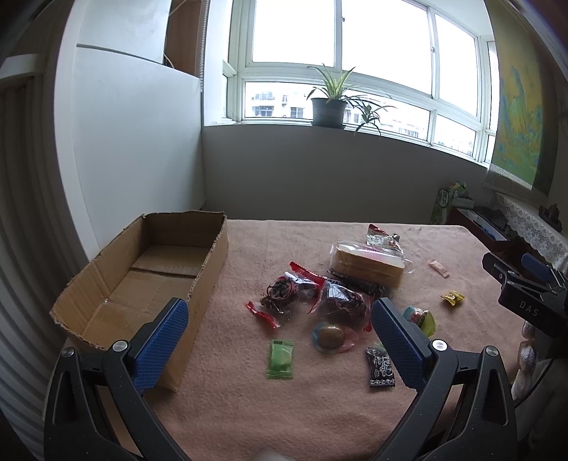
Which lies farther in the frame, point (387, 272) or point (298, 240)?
point (298, 240)

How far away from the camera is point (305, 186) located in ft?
2.872

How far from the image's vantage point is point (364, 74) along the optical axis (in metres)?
1.224

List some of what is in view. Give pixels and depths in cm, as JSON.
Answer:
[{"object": "bagged bread loaf", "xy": [367, 264], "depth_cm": 27.1}, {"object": "empty cardboard box", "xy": [149, 273], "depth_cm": 28.9}, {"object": "black packet", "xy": [380, 366], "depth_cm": 17.5}, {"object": "pink cloth-covered table", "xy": [284, 408], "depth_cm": 14.8}, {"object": "green packet", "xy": [281, 359], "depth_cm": 19.2}]

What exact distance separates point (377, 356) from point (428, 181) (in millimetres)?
990

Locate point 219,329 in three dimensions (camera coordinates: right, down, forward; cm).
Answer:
(-6.8, 10.5, 22.2)

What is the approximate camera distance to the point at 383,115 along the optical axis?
139.4 cm

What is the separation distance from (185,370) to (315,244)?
28.9cm

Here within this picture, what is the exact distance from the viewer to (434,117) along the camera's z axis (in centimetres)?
132.4

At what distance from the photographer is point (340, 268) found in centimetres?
28.5

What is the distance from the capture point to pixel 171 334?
3.32 inches

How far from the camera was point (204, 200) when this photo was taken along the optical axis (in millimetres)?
877

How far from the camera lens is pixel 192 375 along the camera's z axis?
0.553 ft

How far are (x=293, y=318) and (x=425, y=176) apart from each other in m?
0.982

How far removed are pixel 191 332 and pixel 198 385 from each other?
5.5cm

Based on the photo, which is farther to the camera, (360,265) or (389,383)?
(360,265)

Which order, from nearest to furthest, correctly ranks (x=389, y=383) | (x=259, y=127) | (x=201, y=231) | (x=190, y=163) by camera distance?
1. (x=389, y=383)
2. (x=201, y=231)
3. (x=190, y=163)
4. (x=259, y=127)

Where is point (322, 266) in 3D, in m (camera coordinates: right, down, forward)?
(0.066, 0.048, 0.336)
